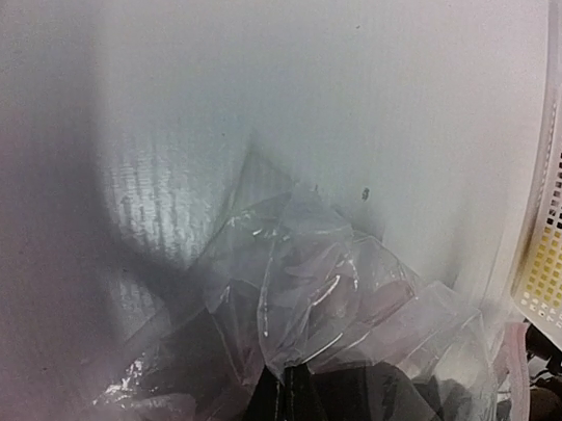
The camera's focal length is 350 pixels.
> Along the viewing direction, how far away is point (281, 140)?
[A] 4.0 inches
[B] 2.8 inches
A
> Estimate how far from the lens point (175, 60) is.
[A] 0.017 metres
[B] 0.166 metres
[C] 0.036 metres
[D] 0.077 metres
D
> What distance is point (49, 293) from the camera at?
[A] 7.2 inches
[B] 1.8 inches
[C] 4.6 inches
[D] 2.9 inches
D
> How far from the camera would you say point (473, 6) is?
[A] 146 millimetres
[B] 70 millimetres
A
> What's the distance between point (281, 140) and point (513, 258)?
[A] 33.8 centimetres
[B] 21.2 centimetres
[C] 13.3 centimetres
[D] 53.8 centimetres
A
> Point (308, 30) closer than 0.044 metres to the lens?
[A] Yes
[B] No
B
